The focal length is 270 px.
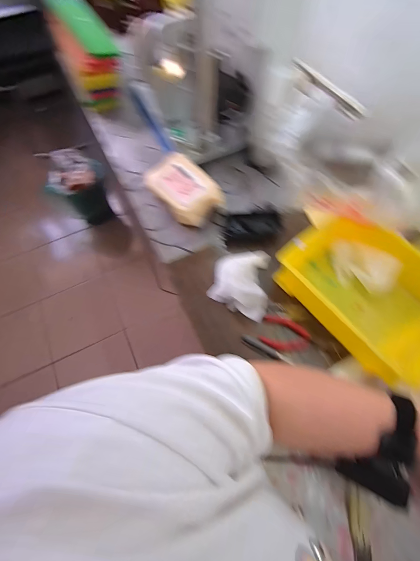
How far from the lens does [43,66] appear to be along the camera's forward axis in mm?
1482

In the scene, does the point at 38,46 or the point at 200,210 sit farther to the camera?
the point at 38,46

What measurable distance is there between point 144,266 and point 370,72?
1.010m

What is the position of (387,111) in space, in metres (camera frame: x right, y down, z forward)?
(0.399, -0.379, 0.603)

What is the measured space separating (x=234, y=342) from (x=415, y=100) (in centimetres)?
62.9

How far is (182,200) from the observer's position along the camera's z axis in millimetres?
501

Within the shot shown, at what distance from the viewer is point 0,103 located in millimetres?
1533

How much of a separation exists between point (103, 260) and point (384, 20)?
1.222 meters

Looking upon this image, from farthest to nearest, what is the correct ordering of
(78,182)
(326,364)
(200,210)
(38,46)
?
(38,46), (78,182), (200,210), (326,364)

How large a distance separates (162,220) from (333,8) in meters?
0.594

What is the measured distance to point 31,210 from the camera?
1.503 metres

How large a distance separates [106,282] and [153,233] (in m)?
0.797

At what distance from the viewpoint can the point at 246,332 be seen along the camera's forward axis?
1.482ft

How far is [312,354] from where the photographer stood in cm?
41.4

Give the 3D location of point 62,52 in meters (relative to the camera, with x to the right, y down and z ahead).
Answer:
(-0.390, -0.605, 0.712)

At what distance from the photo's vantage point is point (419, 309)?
390 mm

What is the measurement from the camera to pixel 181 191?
20.07 inches

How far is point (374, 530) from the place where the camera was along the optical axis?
322mm

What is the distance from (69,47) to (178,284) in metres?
0.733

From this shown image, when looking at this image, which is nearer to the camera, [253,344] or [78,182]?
[253,344]

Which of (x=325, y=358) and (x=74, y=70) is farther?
(x=74, y=70)

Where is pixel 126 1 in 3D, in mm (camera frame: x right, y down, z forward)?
(-259, -861, 831)

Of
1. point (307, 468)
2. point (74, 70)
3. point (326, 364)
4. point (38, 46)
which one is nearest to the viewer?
point (307, 468)
